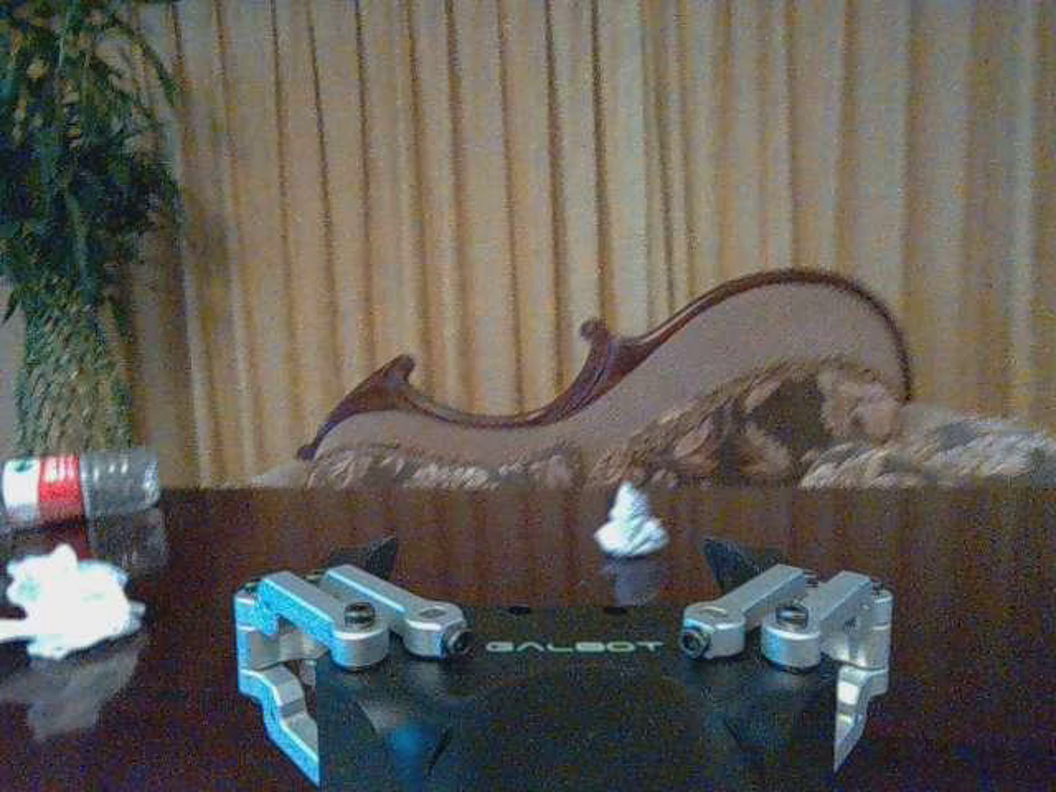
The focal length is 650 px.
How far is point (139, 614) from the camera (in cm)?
38.0
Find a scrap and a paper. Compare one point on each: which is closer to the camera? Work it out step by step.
Scrap: at (631, 522), depth: about 44.1 cm
Paper: at (65, 596), depth: about 34.9 cm
Depths: 34.9 < 44.1
Answer: paper
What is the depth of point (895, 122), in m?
2.074
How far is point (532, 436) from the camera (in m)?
1.790
